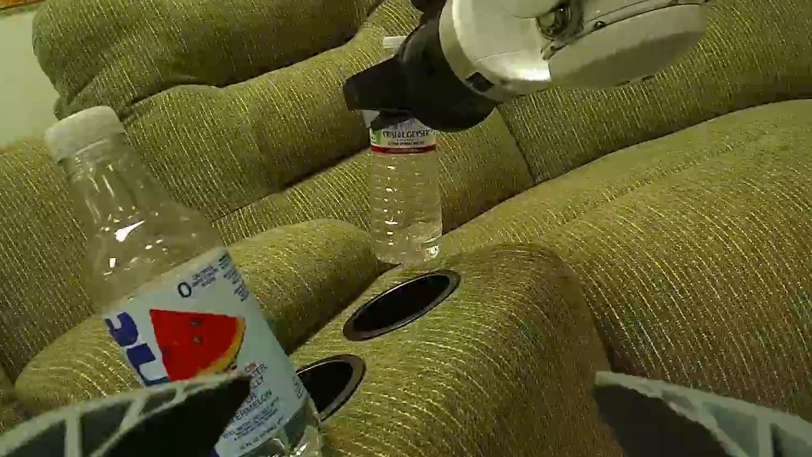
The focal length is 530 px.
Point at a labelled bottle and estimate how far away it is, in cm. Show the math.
Pixel: (179, 309)
Endpoints: (114, 341), (238, 270)
Apparent size = √((238 - 114)² + (341 - 270)²) = 143 px
True size ≈ 6.4 cm
Distance from the camera = focal length · true size / apparent size = 530 · 6.4 / 143 = 23.7 cm
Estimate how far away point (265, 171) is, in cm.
83.9
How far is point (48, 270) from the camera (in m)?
0.690
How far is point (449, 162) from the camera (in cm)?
92.0
